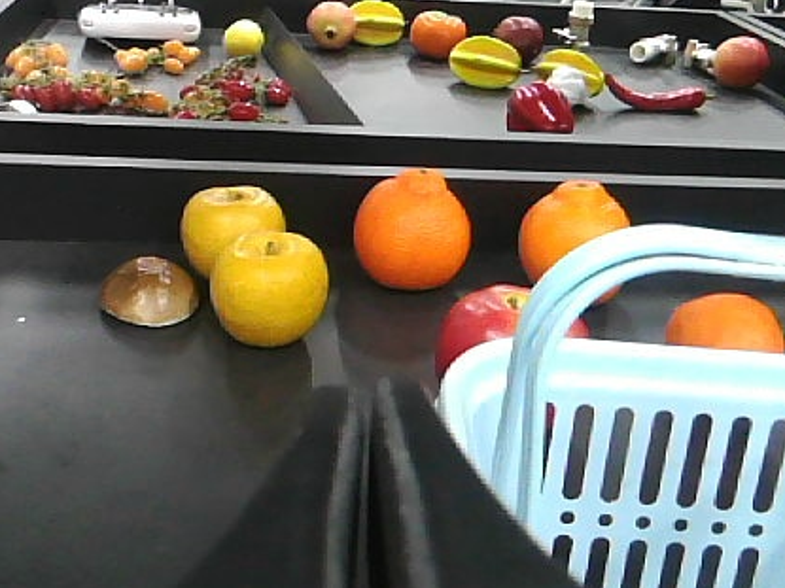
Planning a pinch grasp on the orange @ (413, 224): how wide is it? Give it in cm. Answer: 9.2 centimetres
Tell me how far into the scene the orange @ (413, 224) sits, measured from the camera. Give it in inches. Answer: 28.6 inches
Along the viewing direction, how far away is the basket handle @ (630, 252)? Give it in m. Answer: 0.246 metres
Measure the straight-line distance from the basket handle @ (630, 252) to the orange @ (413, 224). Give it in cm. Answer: 48.1 centimetres
